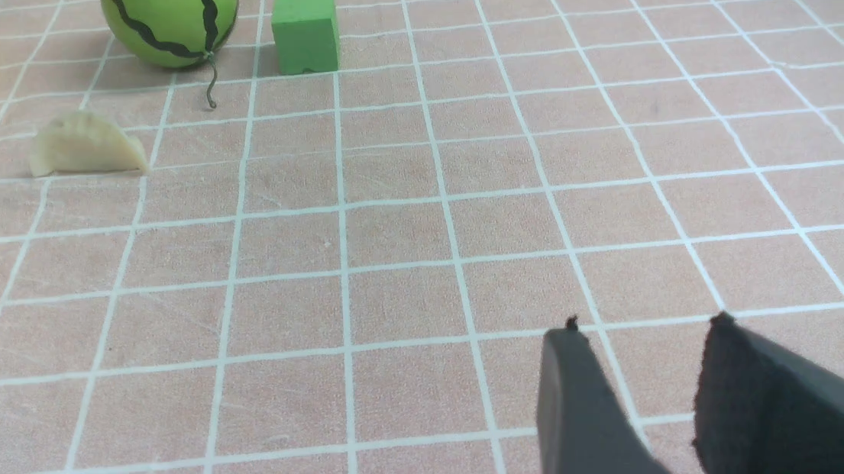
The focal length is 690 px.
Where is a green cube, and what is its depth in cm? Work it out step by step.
Location: (302, 20)
Opposite edges: (273, 35), (337, 29)
Apparent span = √((337 − 273)² + (35 − 29)²) = 64 px
Real span ≈ 3.7 cm
Depth = focal length × real span ÷ apparent span = 690 × 3.7 ÷ 64 = 39.9 cm
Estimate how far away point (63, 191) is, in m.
0.349
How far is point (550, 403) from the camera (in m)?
0.092
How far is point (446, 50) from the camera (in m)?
0.424
